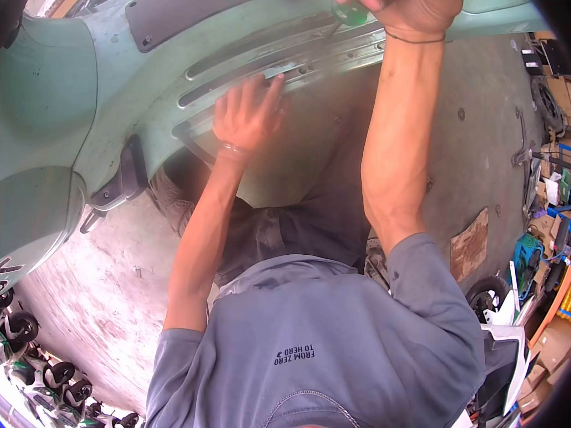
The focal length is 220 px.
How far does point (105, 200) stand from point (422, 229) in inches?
19.42

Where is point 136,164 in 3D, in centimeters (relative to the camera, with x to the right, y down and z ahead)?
(-22.7, -7.7, 27.7)

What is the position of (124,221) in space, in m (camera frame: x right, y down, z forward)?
(-0.626, 0.031, 0.694)

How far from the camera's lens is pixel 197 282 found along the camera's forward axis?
0.988ft

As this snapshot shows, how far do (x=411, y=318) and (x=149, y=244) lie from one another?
2.879ft

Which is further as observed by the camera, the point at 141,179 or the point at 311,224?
the point at 311,224

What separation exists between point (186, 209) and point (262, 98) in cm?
28.1

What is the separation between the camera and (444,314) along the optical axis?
0.17m

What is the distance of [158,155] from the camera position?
294 millimetres

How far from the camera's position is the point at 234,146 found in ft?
1.07

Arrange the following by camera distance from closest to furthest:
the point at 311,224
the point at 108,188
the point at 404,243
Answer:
the point at 404,243, the point at 108,188, the point at 311,224

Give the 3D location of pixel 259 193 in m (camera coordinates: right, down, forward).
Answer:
(-0.086, -0.067, 0.727)

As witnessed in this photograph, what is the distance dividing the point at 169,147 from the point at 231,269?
0.937 ft

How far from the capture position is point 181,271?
291 mm

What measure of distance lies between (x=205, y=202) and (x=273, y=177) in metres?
0.40

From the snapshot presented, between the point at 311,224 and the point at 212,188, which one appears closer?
the point at 212,188

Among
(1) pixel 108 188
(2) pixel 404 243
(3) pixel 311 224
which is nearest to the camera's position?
(2) pixel 404 243

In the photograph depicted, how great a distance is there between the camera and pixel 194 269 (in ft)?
0.97

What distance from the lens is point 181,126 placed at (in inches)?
11.42

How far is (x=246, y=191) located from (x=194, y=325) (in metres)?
0.52

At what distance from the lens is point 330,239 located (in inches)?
18.26

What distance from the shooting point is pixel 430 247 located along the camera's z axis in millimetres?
213

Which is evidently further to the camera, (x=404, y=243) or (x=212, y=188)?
(x=212, y=188)
